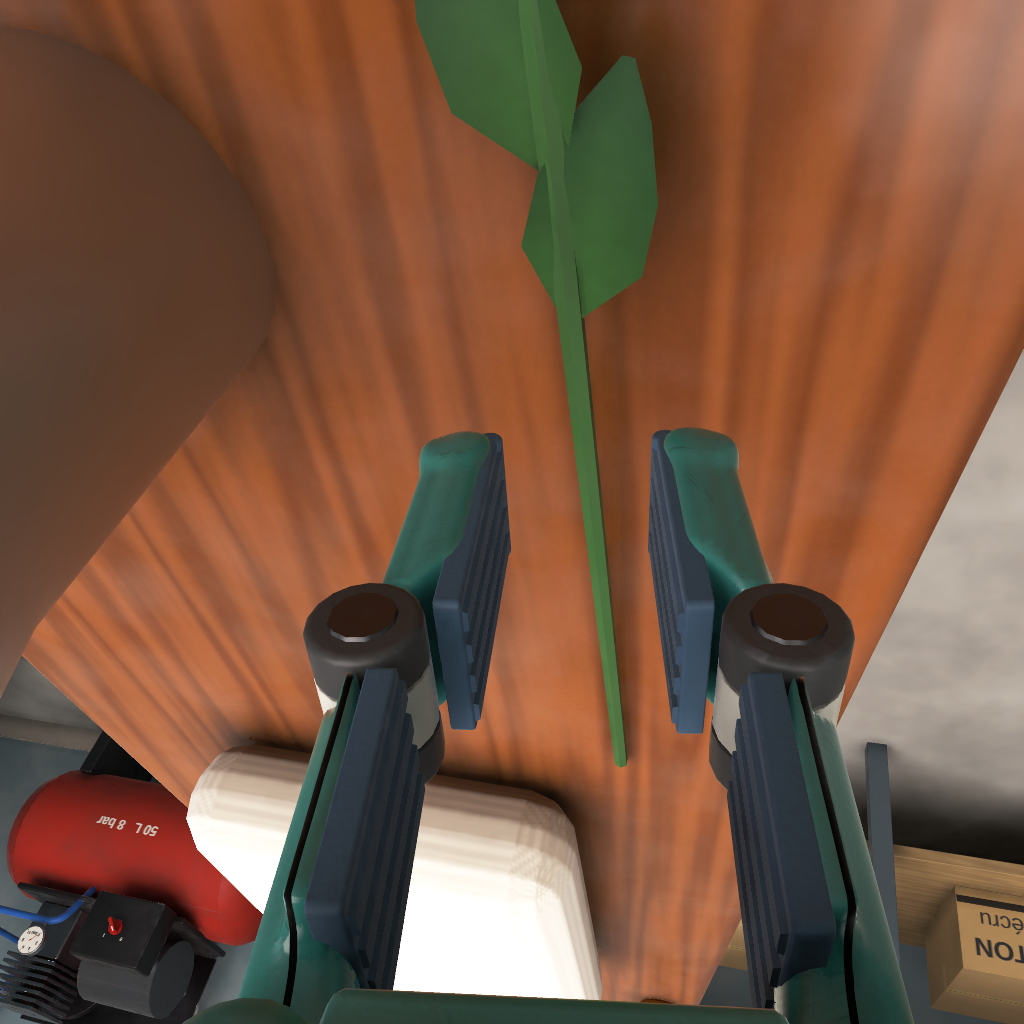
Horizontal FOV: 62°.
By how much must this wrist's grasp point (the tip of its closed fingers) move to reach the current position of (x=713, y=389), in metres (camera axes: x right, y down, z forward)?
(0.041, -0.036, 0.080)

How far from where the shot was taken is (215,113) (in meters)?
0.191

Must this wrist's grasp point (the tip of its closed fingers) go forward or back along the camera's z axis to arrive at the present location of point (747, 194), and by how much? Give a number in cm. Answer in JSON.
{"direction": "forward", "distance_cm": 4.1}

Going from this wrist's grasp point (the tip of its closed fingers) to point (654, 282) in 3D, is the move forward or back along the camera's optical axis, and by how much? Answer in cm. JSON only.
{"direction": "forward", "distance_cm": 6.1}

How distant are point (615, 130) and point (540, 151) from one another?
14mm

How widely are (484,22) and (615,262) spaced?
50 mm

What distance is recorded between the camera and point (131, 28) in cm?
18.1

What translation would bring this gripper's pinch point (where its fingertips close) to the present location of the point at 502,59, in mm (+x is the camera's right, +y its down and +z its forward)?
(-12, -83, 11)

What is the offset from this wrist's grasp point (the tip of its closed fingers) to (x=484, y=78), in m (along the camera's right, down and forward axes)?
(-0.015, -0.081, 0.013)

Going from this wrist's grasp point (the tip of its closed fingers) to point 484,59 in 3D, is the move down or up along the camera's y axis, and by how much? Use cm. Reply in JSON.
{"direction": "up", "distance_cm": 8.3}

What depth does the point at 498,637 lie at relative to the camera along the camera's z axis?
325 mm

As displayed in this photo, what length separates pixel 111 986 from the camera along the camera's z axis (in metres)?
1.986

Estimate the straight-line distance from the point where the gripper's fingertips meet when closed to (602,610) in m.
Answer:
0.142

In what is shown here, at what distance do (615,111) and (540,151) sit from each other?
15 mm

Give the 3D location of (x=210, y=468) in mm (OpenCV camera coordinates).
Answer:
(-102, -15, 288)

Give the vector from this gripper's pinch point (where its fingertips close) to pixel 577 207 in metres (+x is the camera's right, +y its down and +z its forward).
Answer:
(0.002, -0.064, 0.030)

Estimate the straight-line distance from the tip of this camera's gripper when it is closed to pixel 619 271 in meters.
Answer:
0.066

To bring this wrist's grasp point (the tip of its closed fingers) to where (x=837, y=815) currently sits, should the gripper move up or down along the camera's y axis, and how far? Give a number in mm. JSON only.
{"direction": "down", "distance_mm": 23}

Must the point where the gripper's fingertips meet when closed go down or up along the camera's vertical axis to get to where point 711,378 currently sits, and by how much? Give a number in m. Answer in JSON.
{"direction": "up", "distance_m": 0.038}

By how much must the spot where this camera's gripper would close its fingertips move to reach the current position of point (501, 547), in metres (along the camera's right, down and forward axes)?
(-0.012, 0.001, 0.005)
